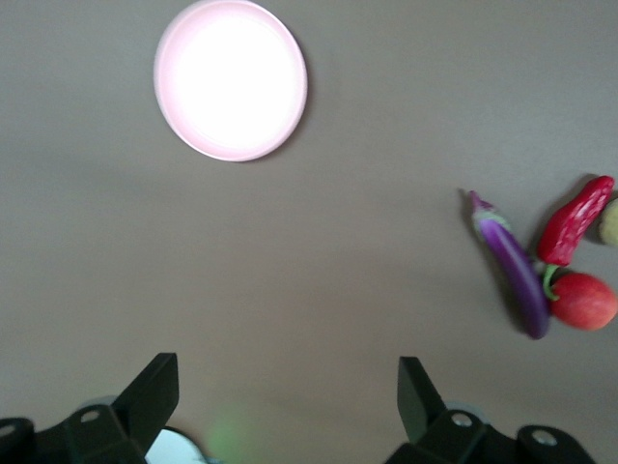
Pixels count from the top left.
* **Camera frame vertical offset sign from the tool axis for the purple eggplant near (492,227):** Up
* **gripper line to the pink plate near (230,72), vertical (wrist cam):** Up 0.250 metres
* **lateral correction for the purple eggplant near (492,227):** Right 0.252 metres
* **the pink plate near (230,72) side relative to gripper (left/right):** Left
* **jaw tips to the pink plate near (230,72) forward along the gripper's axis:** 0.357 metres
